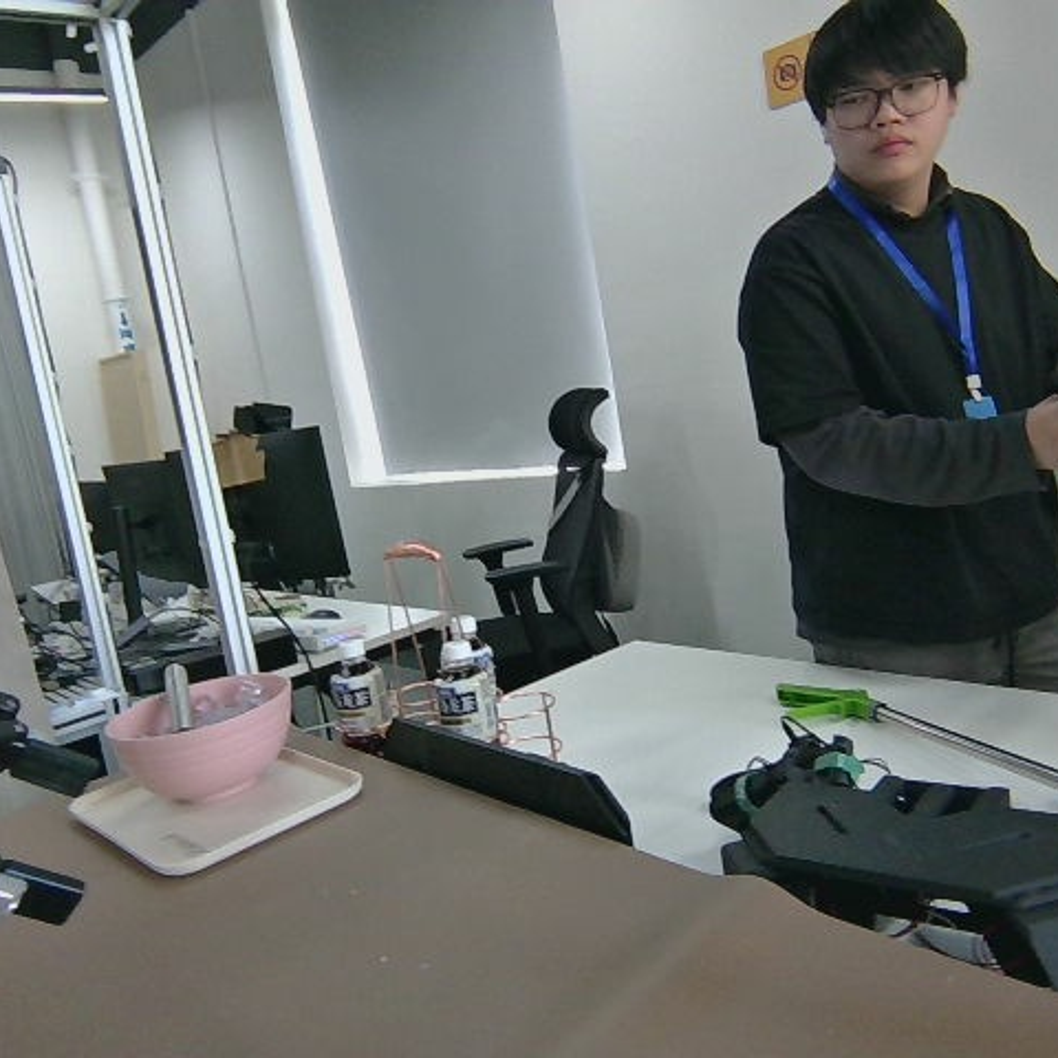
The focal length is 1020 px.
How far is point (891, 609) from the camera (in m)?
1.28
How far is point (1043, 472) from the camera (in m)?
1.05
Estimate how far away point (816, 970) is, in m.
0.60
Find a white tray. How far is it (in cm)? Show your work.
Pixel: (170, 836)
Edge pixels: (105, 835), (361, 787)
Span in the image = √((361 − 105)² + (835 − 787)²) = 260 px
Actual span ≈ 21.8 cm
Distance = focal length × actual span / span in the image = 1020 × 21.8 / 260 = 85.5 cm
